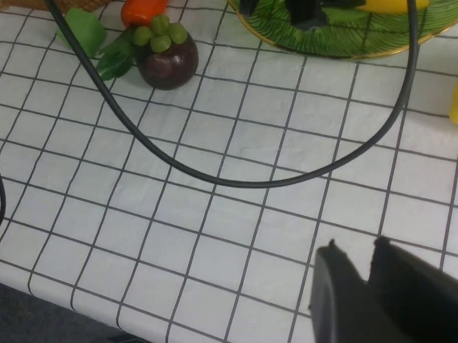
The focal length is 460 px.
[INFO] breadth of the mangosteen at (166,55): 59 mm
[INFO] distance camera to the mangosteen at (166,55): 432 mm
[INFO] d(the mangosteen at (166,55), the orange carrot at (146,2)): 90 mm
